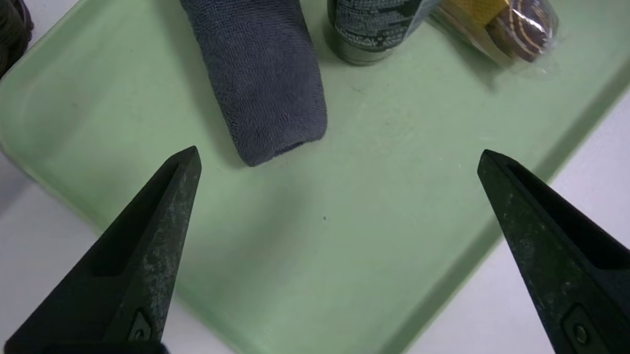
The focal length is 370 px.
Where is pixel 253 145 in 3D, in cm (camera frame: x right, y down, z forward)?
(-3.1, -1.6, 18.6)

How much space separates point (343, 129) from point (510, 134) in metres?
0.11

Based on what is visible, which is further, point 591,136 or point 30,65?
point 591,136

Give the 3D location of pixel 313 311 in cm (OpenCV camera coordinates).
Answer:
(-0.1, 8.0, 22.2)

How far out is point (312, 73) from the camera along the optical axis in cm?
18.9

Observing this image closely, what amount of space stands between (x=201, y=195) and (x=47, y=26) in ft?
0.43

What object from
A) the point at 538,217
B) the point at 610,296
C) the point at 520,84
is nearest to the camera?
the point at 610,296

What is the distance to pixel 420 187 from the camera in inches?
9.02

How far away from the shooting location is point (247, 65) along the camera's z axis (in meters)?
0.17

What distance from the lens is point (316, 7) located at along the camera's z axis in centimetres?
22.3

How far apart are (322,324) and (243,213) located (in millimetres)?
81

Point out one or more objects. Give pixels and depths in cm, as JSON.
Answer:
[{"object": "cloth", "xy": [257, 62], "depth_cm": 17.6}]

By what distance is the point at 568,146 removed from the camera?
237 millimetres

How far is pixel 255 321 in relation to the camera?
21.9 centimetres

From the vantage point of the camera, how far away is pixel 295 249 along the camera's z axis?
222mm

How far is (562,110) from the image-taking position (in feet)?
0.78

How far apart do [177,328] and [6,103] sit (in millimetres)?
159

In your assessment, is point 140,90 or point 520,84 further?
point 520,84
